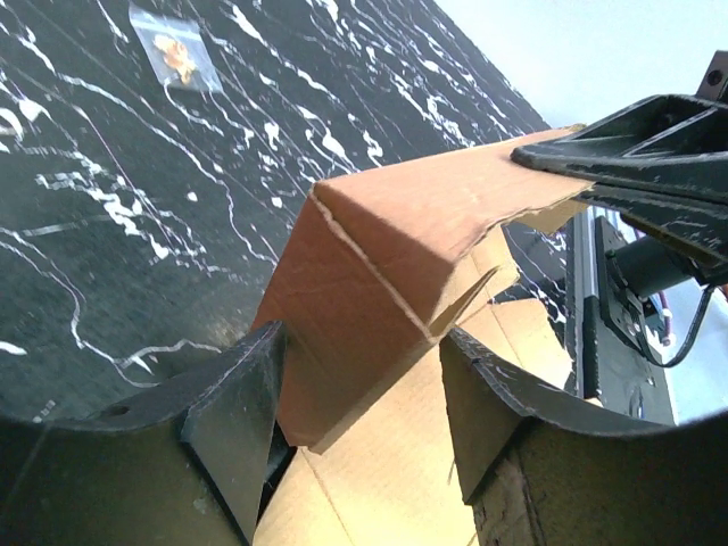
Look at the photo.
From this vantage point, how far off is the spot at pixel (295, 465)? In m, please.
0.185 m
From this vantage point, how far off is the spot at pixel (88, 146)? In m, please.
0.199 m
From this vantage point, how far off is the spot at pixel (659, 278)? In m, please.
0.470 m
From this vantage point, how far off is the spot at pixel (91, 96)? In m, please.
0.211 m
